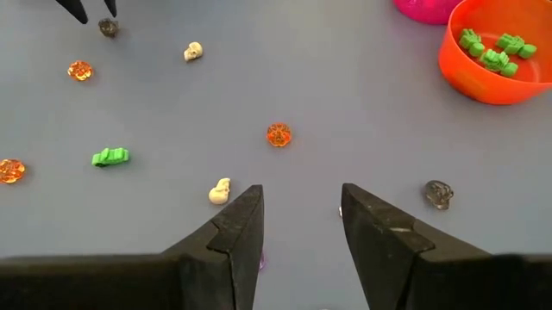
the orange bowl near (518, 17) axial distance ahead of gripper = 0.221 meters
in-hand camera vertical offset from the tool axis to the orange bowl = 0.086 meters up
the orange bowl L/R of the fingertips = right
